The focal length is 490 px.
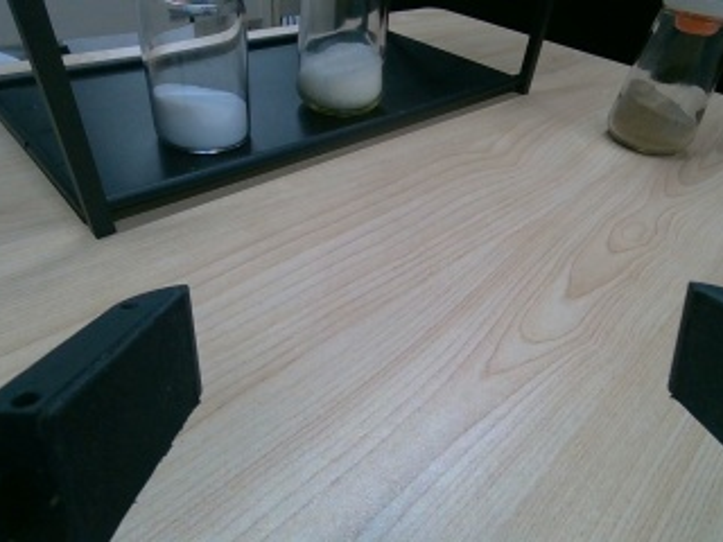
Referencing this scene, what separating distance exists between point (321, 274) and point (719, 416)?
18.1 centimetres

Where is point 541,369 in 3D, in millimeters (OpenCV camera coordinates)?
(75, 41, 202)

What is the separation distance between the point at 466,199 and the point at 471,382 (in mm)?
150

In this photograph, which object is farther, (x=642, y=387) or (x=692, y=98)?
(x=692, y=98)

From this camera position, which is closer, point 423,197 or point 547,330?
point 547,330

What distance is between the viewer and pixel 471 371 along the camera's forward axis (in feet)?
0.649

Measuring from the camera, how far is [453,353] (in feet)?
0.672

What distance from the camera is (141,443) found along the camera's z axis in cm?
7.9

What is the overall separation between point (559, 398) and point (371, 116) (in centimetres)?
26.0

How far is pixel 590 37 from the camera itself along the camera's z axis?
737 millimetres

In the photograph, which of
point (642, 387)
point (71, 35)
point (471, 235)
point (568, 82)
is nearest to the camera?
point (642, 387)

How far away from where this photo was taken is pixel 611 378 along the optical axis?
7.88 inches

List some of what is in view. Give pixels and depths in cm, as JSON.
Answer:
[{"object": "spice jar", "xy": [678, 77], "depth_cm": 34.5}]

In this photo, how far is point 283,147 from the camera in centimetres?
31.6

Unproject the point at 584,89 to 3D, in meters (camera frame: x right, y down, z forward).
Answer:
(0.246, -0.201, 0.530)

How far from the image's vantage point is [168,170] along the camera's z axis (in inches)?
11.60

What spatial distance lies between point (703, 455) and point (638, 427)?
0.077 feet

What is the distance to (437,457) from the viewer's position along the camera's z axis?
16.6 centimetres
